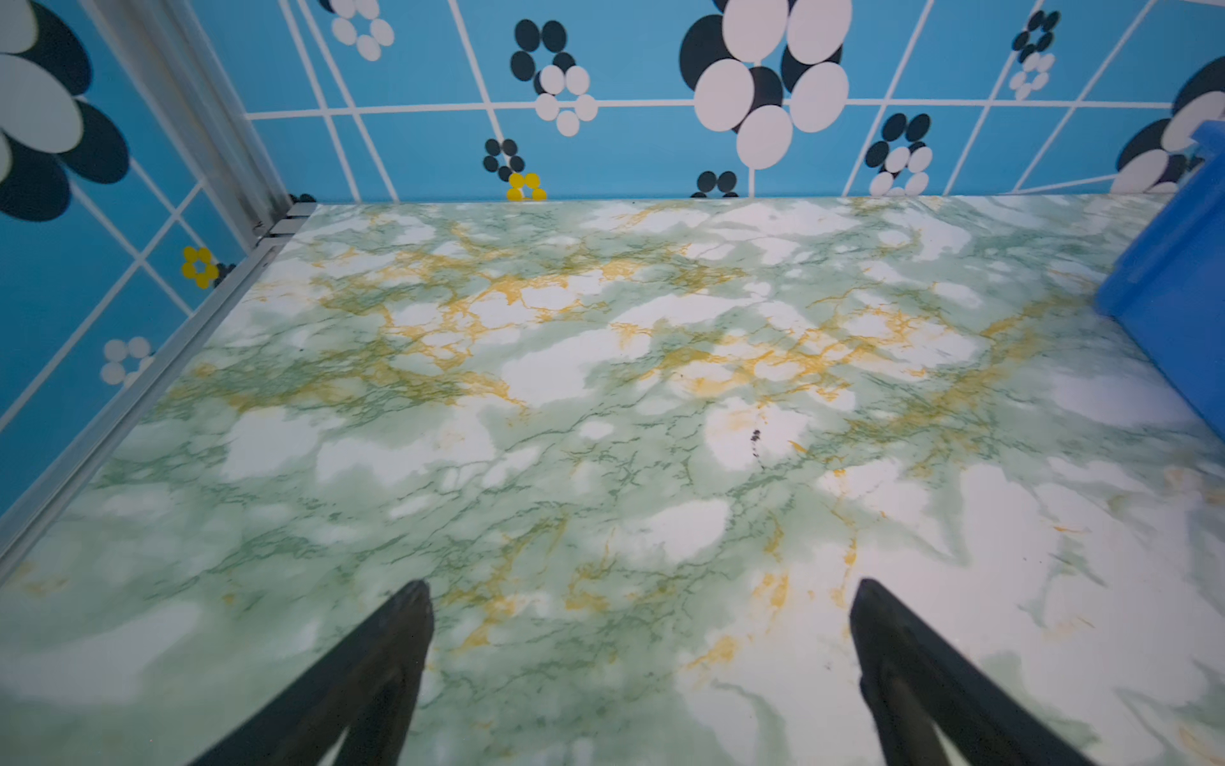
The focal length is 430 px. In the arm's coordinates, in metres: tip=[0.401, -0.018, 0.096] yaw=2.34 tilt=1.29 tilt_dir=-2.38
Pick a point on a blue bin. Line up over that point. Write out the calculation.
Blue bin: at (1137, 291)
Spot straight below the gripper: (625, 700)
Gap right in the image ≈ 0.350 m
Gap up in the image ≈ 0.204 m
Image right, in the arm's axes = (cos(yaw), sin(yaw)) = (cos(2.34), sin(2.34)) = (-0.696, 0.718)
Image up, in the arm's axes = (-sin(yaw), cos(yaw)) = (-0.718, -0.696)
Move = gap right * image right + gap up * image up = 0.350 * (-0.696, 0.718) + 0.204 * (-0.718, -0.696) = (-0.390, 0.109) m
New position = tip + move = (0.401, -0.018) + (-0.390, 0.109) = (0.011, 0.091) m
Distance to move = sqrt((-0.390)^2 + 0.109^2) = 0.405 m
Already lined up (within 0.02 m)? 0.405 >= 0.02, so no
